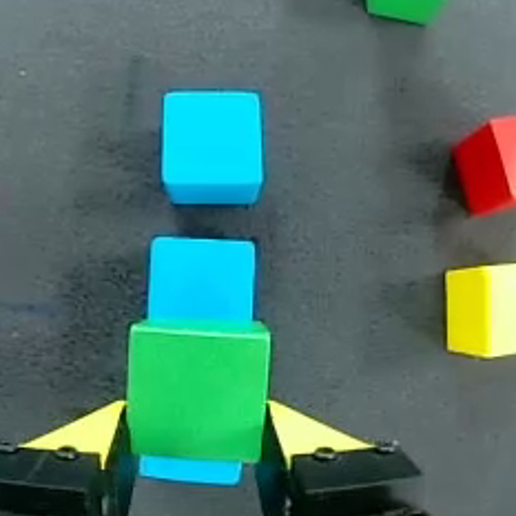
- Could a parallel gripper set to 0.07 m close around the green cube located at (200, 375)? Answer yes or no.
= Yes.
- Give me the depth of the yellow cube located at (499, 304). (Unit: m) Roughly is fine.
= 0.13
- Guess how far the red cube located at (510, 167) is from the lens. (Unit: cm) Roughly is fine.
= 13
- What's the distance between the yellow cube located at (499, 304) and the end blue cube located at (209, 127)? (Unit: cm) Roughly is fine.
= 11
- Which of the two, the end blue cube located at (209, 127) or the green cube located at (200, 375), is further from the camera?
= end blue cube
